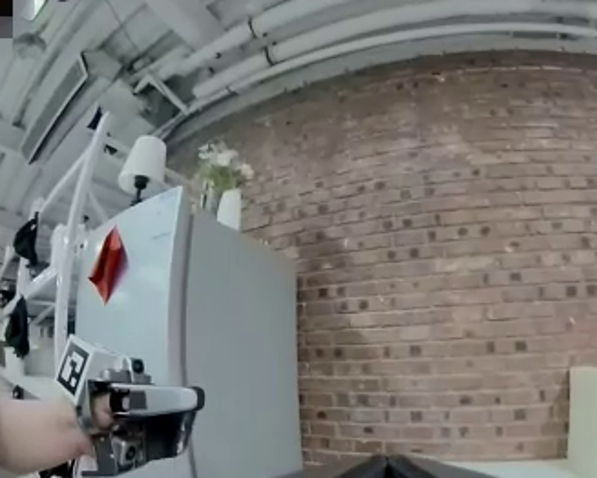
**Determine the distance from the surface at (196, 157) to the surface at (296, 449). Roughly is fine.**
1722mm

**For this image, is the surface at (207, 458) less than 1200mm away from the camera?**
yes

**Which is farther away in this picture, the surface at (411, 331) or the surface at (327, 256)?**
the surface at (327, 256)

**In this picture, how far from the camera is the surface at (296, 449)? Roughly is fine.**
802mm

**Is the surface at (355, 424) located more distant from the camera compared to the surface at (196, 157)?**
no

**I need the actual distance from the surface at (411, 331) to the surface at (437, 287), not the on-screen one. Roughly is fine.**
179mm

